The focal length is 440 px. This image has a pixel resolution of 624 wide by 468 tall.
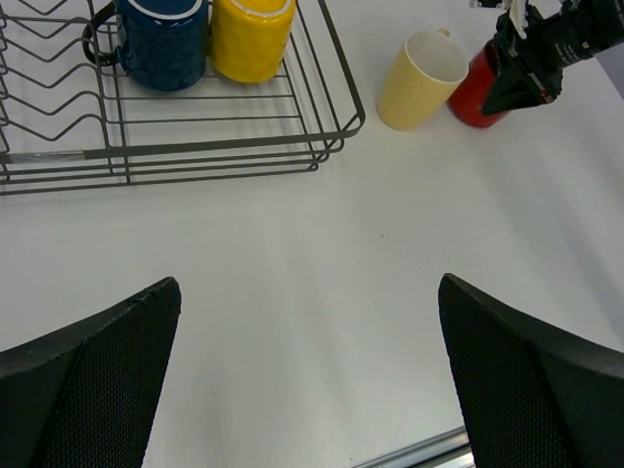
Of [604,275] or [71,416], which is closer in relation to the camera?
[71,416]

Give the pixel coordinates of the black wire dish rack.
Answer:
(171, 167)

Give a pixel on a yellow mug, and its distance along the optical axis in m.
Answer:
(252,22), 0.422 m

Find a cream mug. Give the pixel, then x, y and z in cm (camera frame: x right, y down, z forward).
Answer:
(421, 79), at (11.9, -16.8, 47.2)

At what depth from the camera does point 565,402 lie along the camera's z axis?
0.072 meters

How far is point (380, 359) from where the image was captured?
423mm

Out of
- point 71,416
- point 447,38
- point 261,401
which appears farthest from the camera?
point 447,38

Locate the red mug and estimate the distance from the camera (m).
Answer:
[471,100], 0.567 m

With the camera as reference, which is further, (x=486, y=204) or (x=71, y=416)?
(x=486, y=204)

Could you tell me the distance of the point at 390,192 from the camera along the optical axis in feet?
1.680

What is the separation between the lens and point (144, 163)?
1.393 feet

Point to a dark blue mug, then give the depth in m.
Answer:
[165,28], 0.388 m

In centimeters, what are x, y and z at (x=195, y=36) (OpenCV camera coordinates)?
(-11.2, -19.0, 41.4)

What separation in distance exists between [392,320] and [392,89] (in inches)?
10.52

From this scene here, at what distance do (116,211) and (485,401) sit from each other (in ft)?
1.251

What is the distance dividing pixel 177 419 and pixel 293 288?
15.3 cm

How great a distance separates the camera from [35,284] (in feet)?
1.186

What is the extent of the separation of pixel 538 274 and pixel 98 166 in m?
0.503

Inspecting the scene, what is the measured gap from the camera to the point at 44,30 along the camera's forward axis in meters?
0.466

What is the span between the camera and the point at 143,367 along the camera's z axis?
0.390 feet

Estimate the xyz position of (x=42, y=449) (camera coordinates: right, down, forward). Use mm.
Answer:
(-47, 38, 76)

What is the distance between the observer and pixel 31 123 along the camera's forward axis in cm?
41.9
